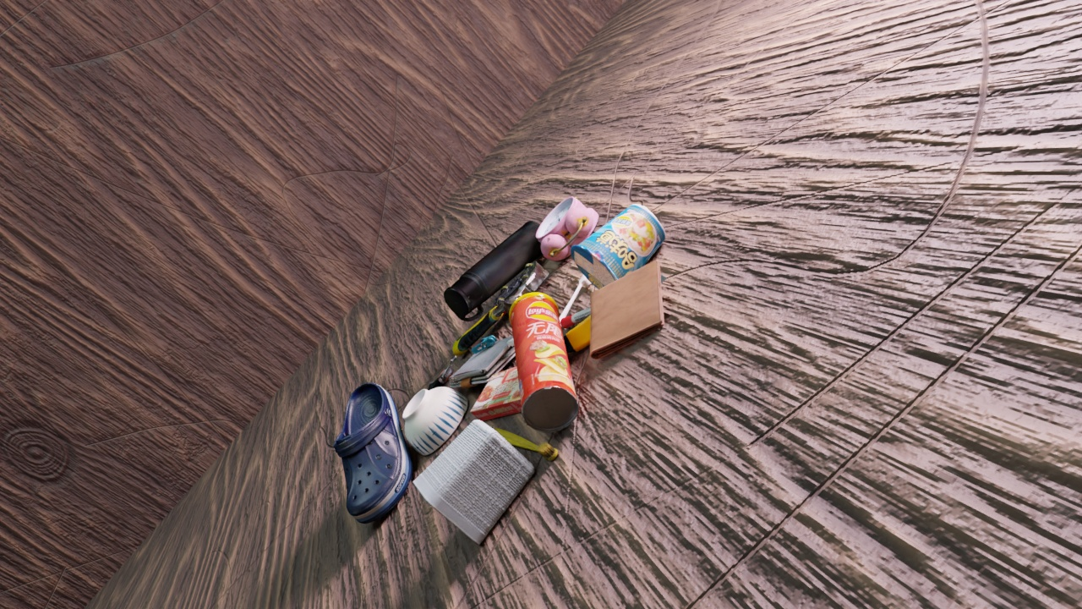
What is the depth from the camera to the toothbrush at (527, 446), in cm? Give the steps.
Opposite edges: (494, 429), (558, 455)
Real size across the view ~ 8.8 cm
Size in the image = sqrt((558 - 494)**2 + (455 - 429)**2) = 69 px
Focal length ~ 780 px
Distance = focal length * real size / size in the image = 780 * 8.8 / 69 = 99.5 cm
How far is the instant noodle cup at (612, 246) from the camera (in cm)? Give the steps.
Opposite edges: (583, 274), (658, 219)
Real size across the view ~ 13.0 cm
Size in the image = sqrt((658 - 583)**2 + (274 - 219)**2) = 93 px
Distance = focal length * real size / size in the image = 780 * 13.0 / 93 = 109.0 cm
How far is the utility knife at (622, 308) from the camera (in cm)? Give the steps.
Opposite edges: (657, 261), (593, 355)
Real size across the view ~ 15.1 cm
Size in the image = sqrt((657 - 593)**2 + (355 - 261)**2) = 114 px
Distance = focal length * real size / size in the image = 780 * 15.1 / 114 = 103.3 cm
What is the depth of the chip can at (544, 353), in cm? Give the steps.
Opposite edges: (535, 291), (553, 432)
Real size across the view ~ 18.4 cm
Size in the image = sqrt((553 - 535)**2 + (432 - 291)**2) = 142 px
Distance = focal length * real size / size in the image = 780 * 18.4 / 142 = 101.1 cm
